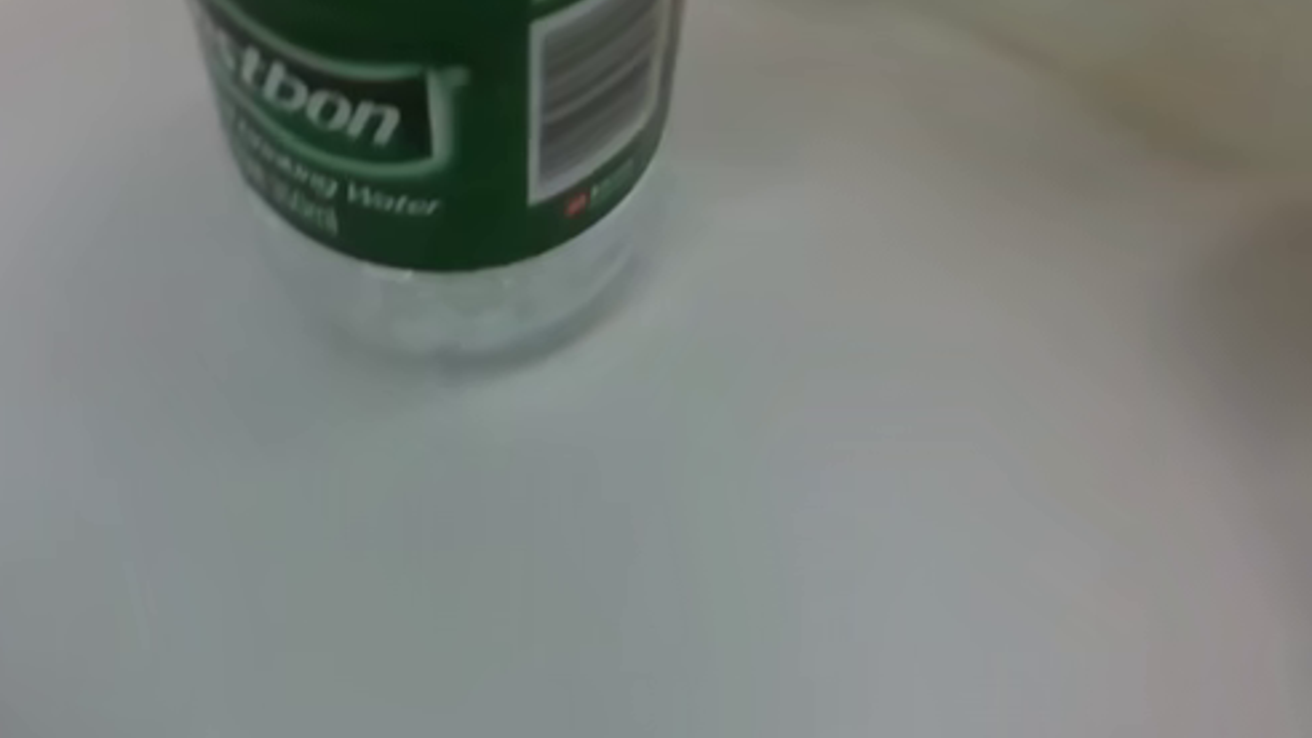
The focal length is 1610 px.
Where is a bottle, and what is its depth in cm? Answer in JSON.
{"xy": [442, 129], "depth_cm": 17.9}
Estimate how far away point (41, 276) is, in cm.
23.9
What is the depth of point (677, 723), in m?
0.212
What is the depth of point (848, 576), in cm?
21.9
